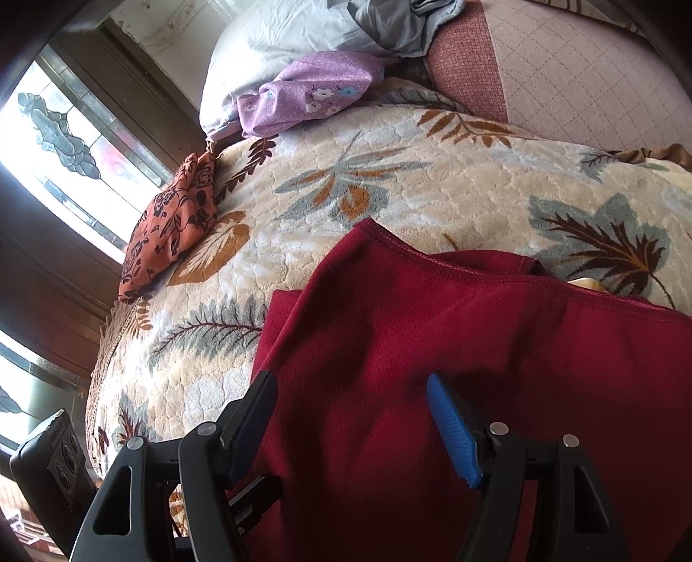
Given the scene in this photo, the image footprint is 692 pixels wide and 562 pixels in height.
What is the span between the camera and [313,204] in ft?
0.871

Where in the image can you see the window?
(65, 151)

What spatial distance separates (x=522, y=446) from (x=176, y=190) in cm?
47.3

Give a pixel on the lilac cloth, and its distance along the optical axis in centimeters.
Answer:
(312, 95), 25.0 centimeters

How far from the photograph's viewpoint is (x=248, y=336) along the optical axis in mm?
219

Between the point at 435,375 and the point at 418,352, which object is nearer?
the point at 435,375

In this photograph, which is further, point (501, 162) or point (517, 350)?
point (501, 162)

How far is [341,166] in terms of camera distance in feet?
0.887

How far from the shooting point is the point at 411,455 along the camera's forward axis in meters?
0.115

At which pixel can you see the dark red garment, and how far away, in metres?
(432,328), 0.136 metres

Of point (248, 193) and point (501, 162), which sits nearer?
point (501, 162)

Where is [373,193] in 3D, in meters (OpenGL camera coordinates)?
(0.024, 0.110, -0.239)

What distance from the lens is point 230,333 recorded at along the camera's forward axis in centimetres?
22.8

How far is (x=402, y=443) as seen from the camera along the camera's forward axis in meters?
0.119

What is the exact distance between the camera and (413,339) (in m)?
0.138

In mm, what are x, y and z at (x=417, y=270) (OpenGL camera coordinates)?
(39, 21, -146)

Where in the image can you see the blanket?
[389, 172]

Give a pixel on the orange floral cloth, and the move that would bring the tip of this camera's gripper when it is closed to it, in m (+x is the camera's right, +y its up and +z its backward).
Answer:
(172, 228), offset (-0.259, 0.153, -0.190)

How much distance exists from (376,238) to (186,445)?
0.137 meters

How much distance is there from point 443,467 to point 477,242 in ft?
0.495

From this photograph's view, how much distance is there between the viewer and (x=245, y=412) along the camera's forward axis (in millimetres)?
83
